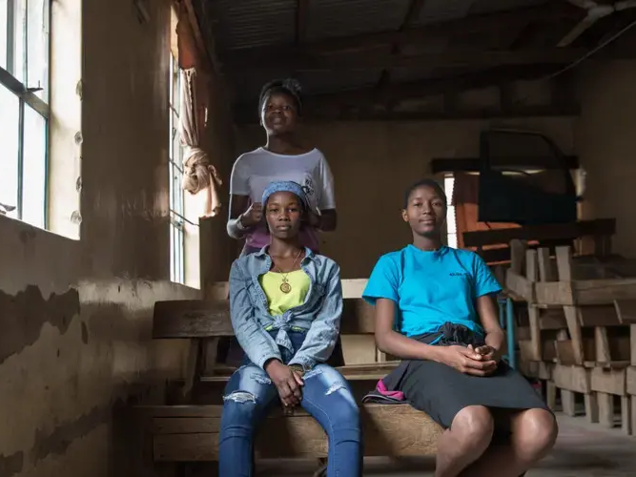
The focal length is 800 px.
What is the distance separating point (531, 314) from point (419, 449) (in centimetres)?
313

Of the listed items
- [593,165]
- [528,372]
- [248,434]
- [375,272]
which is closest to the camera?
[248,434]

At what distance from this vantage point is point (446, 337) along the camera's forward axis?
2504mm

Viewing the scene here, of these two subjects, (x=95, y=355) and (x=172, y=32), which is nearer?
(x=95, y=355)

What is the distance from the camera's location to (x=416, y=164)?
979 cm

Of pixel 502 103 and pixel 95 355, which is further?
pixel 502 103

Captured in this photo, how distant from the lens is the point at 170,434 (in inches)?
99.0

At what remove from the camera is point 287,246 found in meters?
2.74

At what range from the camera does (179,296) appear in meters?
4.52

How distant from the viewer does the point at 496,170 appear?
967 centimetres

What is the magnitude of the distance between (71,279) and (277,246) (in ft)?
2.42

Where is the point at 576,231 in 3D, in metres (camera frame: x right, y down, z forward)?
(2.70, -0.07, 8.35)

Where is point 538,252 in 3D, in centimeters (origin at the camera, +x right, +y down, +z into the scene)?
(147, 9, 533)

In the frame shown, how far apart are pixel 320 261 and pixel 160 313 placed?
793 millimetres

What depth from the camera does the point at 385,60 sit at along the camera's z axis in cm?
788

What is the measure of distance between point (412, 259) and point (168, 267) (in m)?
1.76

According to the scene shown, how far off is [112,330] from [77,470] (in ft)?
1.83

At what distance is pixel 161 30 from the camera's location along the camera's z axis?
4.06m

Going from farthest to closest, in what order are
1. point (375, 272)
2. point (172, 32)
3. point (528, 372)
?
point (528, 372)
point (172, 32)
point (375, 272)

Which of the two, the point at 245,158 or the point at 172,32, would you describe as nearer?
the point at 245,158

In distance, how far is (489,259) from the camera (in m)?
8.16

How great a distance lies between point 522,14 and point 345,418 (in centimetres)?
695

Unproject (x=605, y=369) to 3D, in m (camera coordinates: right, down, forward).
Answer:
(1.68, 0.77, 4.66)
